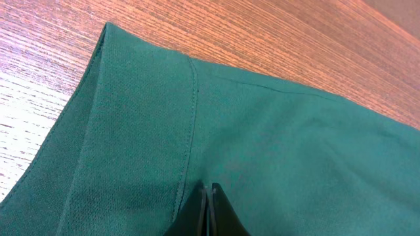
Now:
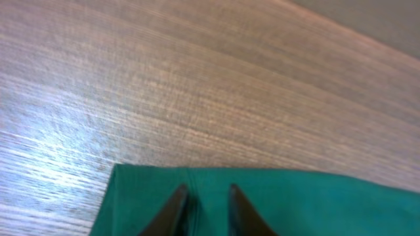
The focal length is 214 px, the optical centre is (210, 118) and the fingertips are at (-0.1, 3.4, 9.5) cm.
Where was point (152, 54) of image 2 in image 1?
out of view
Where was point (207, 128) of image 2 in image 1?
[186, 27]
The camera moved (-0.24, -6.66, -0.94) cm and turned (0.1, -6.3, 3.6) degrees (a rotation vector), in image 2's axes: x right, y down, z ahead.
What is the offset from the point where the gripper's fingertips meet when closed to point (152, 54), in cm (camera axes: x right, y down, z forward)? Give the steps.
Match in image 1: out of view, so can't triangulate
Estimated depth ≈ 16.2 cm
Right of the camera = (x - centre x) * depth / focal length = (152 - 210) * 16.2 / 214 = -4.4 cm
Down from the camera = (y - centre y) * depth / focal length = (54 - 118) * 16.2 / 214 = -4.8 cm
Offset = (right, down, depth) - fingertips = (-4.4, -4.8, 16.2) - (-0.1, 3.4, 9.5) = (-4.3, -8.2, 6.7) cm
Would closing now pinch that exact spot? no
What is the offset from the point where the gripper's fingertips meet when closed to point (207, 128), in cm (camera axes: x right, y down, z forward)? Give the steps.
Match in image 1: (186, 27)
Lens distortion: small
With the camera's turn undone = (186, 27) rotated by (-0.1, 6.3, -3.6) degrees = (204, 29)
Parallax in y = 29 - 128 = -99 px
Pixels from centre = 29 - 118 = -89 px
Depth = (focal length * move down - pixels from centre * move ahead) / parallax = (214 * (-6.66) - (-89) * (-0.94)) / (-99) = (-1425.24 - 83.66) / (-99) = -1508.9 / (-99) = 15.2 cm
Right of the camera = (x - centre x) * depth / focal length = (207 - 210) * 15.2 / 214 = -0.2 cm
Down from the camera = (y - centre y) * depth / focal length = (128 - 118) * 15.2 / 214 = 0.7 cm
Offset = (right, down, depth) - fingertips = (-0.2, 0.7, 15.2) - (-0.1, 3.4, 9.5) = (-0.1, -2.7, 5.7) cm
Would closing now pinch that exact spot? no
